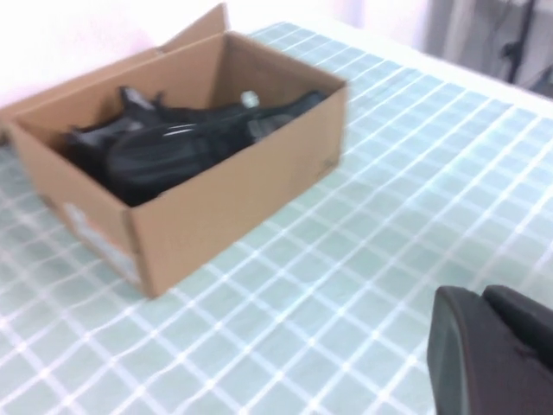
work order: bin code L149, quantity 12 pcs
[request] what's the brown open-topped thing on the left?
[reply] a cardboard box
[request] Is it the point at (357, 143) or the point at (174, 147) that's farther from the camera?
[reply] point at (357, 143)
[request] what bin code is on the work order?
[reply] L149
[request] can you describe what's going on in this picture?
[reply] an open cardboard box with some black items inside sits on a pale green and white checked surface. part of a dark gripper shows at the lower right, and the rest of the surface in view is mostly empty.
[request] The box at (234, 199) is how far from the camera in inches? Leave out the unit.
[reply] 20.7
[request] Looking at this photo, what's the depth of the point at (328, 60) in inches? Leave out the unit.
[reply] 33.2
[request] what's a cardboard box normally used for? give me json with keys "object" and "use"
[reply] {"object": "cardboard box", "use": "storing, packing or shipping things"}
